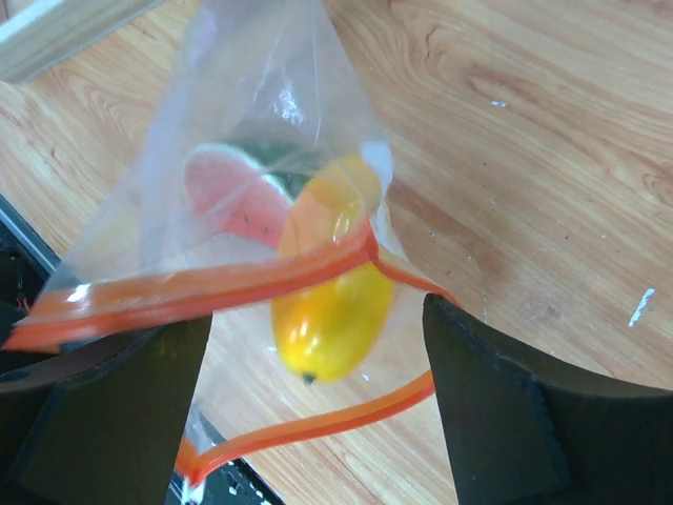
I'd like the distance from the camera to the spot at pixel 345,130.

Roughly 30.9cm.

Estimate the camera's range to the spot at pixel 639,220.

24.5cm from the camera.

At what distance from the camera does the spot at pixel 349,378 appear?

Around 31.7cm.

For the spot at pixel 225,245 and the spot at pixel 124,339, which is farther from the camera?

The spot at pixel 225,245 sits farther back.

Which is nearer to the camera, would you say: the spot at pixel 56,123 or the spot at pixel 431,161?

That would be the spot at pixel 431,161.

